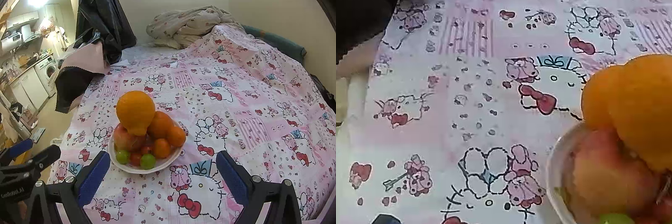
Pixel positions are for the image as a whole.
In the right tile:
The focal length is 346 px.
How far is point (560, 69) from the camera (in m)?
0.481
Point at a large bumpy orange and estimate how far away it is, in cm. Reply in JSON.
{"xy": [660, 105], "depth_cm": 24.6}
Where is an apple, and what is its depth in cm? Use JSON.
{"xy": [604, 172], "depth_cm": 27.8}
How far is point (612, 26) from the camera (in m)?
0.579
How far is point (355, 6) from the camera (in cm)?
42.4
